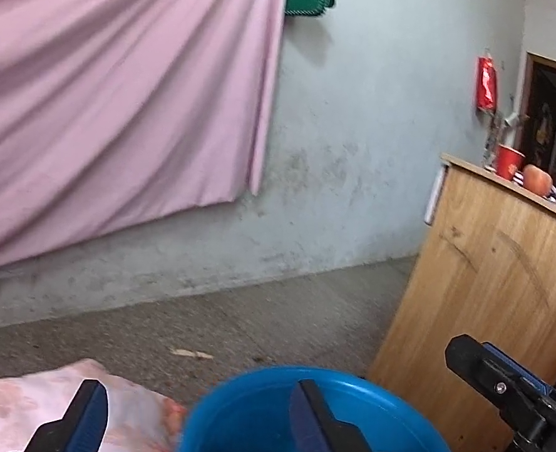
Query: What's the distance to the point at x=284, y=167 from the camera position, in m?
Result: 1.432 meters.
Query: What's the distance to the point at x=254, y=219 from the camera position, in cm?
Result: The point at x=254, y=219 sits about 142.8 centimeters away.
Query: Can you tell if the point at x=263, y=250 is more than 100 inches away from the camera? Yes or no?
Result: No
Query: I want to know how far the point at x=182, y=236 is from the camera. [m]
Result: Roughly 1.239 meters.
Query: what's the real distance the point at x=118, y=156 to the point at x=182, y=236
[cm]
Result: About 39.8 centimeters apart.
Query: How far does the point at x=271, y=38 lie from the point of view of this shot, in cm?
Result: I'd say 109.6 centimeters.
